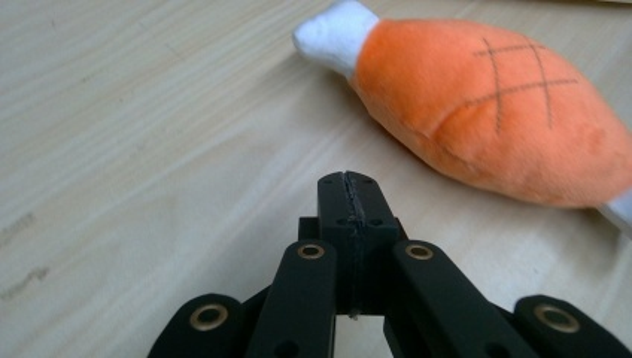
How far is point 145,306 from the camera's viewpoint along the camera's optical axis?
133 mm

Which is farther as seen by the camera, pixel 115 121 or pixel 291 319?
pixel 115 121

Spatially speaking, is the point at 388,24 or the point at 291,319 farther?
the point at 388,24

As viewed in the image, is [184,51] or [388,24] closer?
[388,24]

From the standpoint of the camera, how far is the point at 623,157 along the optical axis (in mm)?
127

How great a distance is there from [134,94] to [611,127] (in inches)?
8.79

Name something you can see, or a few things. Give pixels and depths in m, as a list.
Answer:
- drumstick [492, 112]: 0.126 m

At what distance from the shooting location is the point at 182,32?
196 mm

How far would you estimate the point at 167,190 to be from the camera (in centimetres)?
15.4

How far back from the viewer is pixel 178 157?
161mm

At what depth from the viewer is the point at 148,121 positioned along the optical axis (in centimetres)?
16.9

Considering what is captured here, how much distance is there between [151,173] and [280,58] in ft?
0.317

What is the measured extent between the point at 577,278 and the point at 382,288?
4.85 inches

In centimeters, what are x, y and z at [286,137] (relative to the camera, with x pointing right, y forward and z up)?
(-1.5, 16.8, 2.1)

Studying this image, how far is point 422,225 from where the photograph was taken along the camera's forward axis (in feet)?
0.499

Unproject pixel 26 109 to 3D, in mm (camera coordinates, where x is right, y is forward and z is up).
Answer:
(-153, 169, 37)

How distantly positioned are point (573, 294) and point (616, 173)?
0.056 m

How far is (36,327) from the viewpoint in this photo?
0.421 ft
